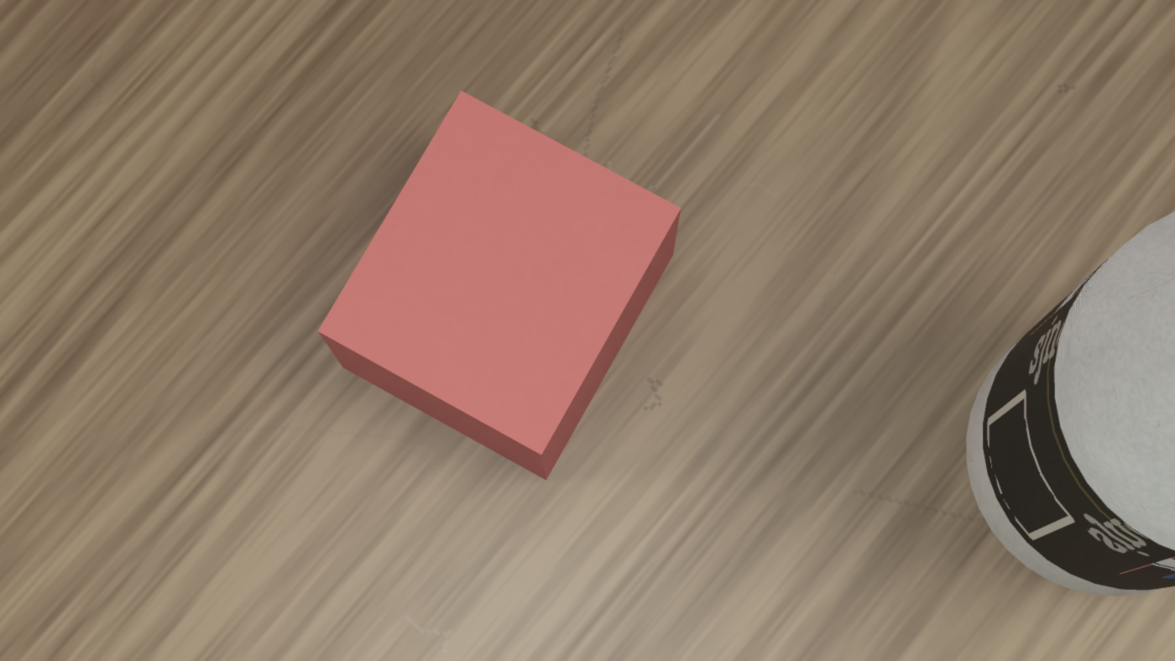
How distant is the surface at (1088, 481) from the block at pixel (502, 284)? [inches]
I get 3.7 inches.
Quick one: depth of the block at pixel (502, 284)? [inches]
Its depth is about 12.1 inches.
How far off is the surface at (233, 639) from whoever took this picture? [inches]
The camera is 12.9 inches from the surface at (233, 639).
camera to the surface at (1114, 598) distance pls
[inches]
That's 12.9 inches.
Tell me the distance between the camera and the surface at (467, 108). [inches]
Estimated at 12.3 inches.
